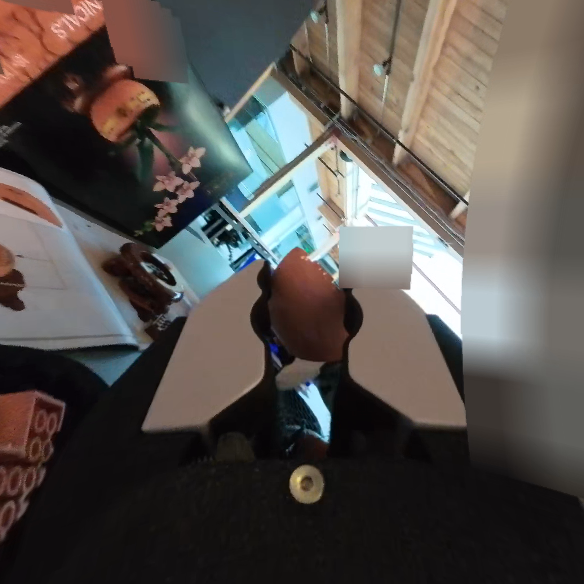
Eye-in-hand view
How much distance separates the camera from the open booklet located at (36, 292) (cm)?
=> 19.0 centimetres.
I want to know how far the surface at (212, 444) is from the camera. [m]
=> 0.066 metres.
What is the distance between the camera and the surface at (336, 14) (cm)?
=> 359.1 centimetres.
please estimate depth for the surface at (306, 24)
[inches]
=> 166.9 inches.
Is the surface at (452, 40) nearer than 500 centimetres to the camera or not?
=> Yes.
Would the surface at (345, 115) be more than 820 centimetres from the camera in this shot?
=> No.
